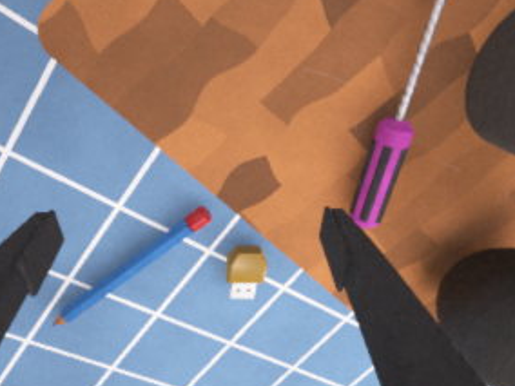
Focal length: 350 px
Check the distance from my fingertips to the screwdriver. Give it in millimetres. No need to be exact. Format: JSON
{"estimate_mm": 87}
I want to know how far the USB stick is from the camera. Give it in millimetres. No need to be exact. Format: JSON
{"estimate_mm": 163}
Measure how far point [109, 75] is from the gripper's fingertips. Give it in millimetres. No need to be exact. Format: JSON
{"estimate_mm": 62}
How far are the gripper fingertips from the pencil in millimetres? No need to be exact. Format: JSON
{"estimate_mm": 55}
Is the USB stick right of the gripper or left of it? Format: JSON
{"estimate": "right"}
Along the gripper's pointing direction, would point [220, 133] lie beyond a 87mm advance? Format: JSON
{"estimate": false}
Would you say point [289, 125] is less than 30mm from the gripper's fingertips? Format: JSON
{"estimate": false}
